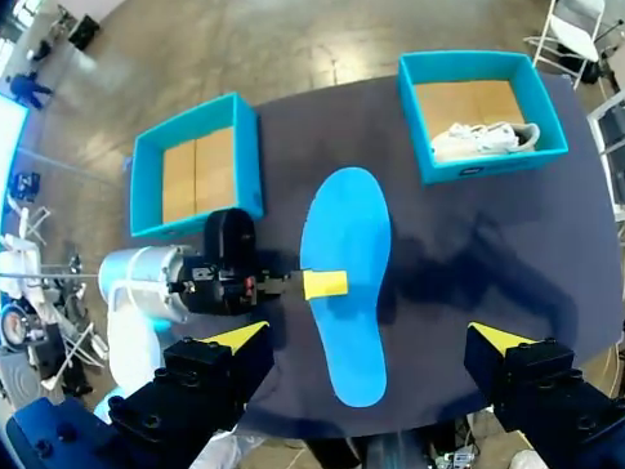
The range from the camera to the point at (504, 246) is 0.552 metres.
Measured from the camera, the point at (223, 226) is 0.268 metres away.
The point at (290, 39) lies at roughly 1.641 metres from the camera.
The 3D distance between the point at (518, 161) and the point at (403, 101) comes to 0.328 metres.
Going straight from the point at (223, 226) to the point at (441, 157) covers 0.494 metres.
